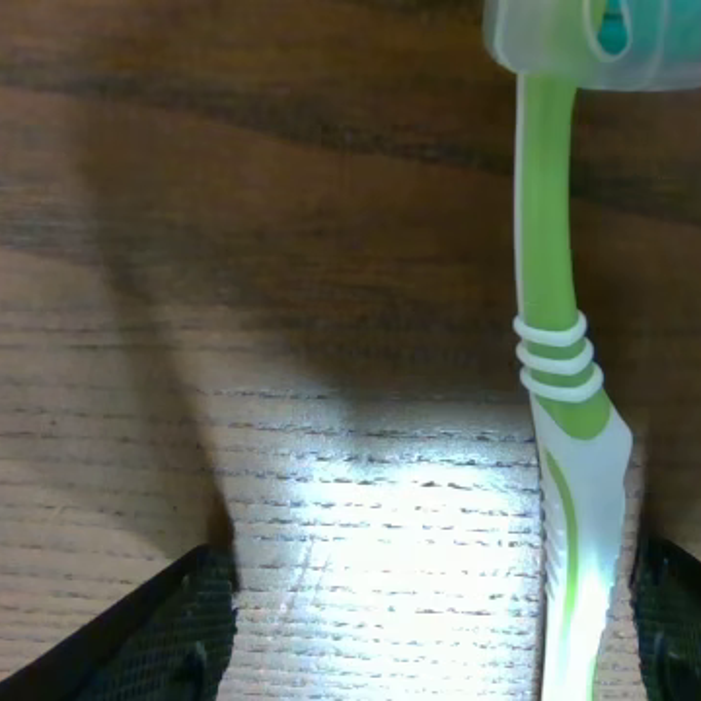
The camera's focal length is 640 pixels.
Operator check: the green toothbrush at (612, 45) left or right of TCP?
Right.
